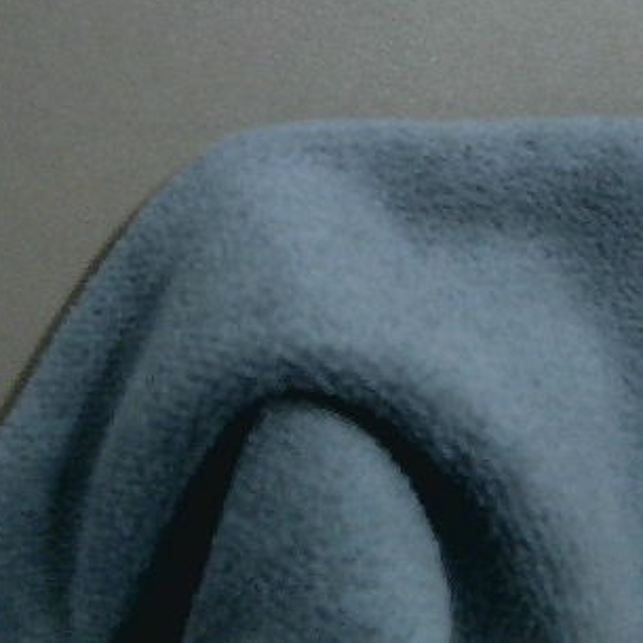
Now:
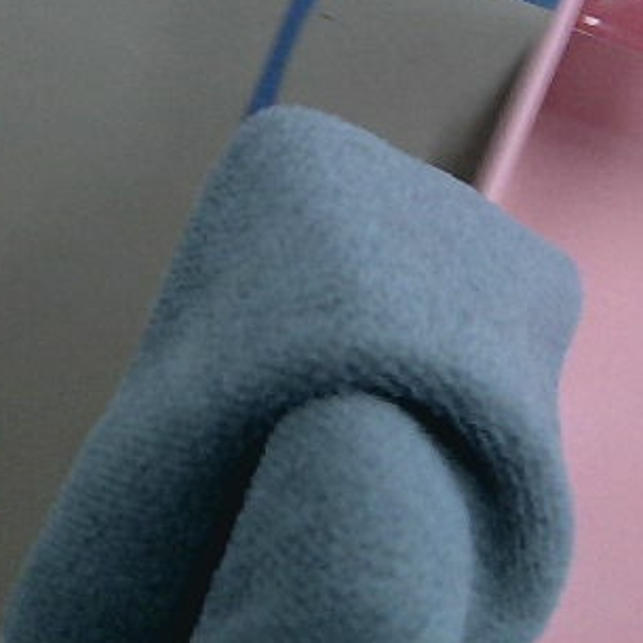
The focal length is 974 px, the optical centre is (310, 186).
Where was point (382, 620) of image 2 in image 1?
moved
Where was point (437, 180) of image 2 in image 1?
moved
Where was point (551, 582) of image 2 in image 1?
moved
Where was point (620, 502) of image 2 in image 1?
out of view
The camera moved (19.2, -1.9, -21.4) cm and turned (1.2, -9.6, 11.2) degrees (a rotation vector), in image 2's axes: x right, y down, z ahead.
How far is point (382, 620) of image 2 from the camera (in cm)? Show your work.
In image 1: it moved, so can't triangulate
Depth by eye ≈ 11.6 cm
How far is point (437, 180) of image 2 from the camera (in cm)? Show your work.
In image 1: it moved, so can't triangulate
Depth by eye ≈ 17.4 cm
